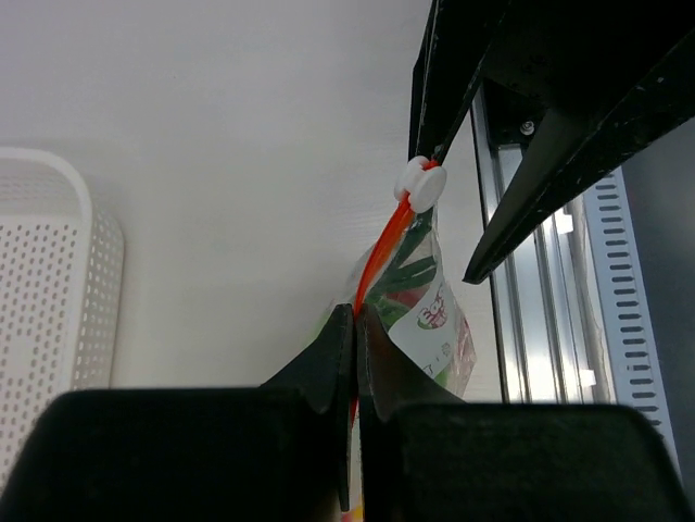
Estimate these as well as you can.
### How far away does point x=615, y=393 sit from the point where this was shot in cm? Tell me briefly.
Point x=615, y=393 sits 35.5 cm from the camera.

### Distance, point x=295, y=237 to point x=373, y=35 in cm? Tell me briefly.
The actual distance between point x=295, y=237 and point x=373, y=35 is close to 23.7 cm.

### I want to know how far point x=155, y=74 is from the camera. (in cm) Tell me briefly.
Measured from the camera, point x=155, y=74 is 46.9 cm away.

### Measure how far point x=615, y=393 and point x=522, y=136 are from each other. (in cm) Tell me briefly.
Point x=615, y=393 and point x=522, y=136 sit about 24.4 cm from each other.

